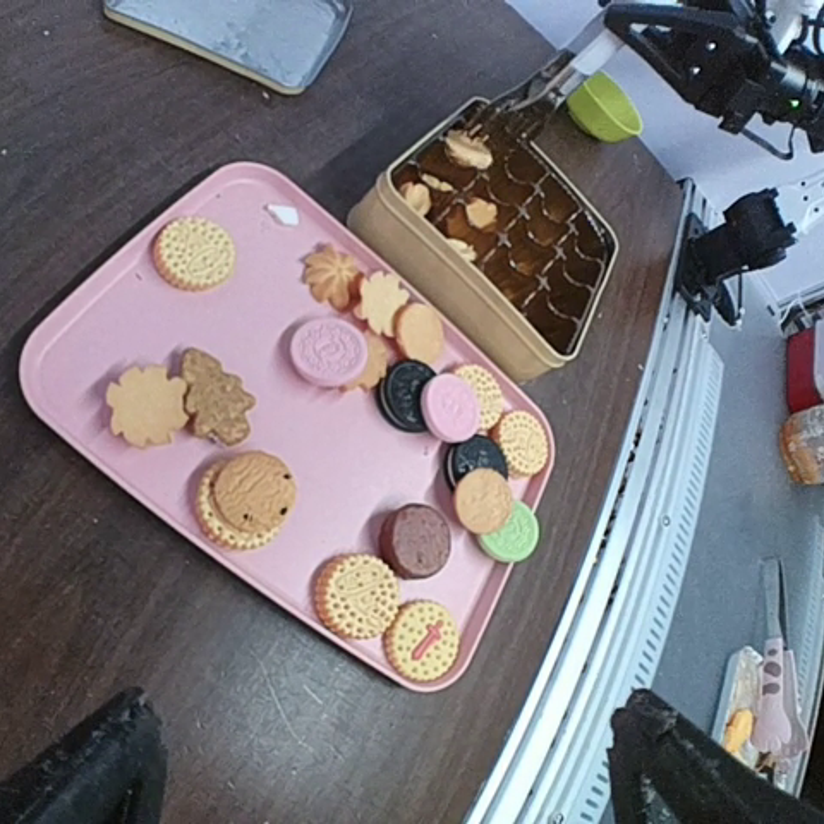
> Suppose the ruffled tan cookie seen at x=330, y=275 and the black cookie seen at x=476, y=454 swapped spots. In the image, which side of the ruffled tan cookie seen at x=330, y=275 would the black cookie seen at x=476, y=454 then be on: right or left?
left
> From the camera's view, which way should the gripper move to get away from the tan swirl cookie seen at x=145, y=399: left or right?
right
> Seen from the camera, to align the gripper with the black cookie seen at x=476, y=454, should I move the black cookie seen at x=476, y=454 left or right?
left
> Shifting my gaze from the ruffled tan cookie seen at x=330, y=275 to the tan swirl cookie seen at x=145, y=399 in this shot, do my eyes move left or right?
left
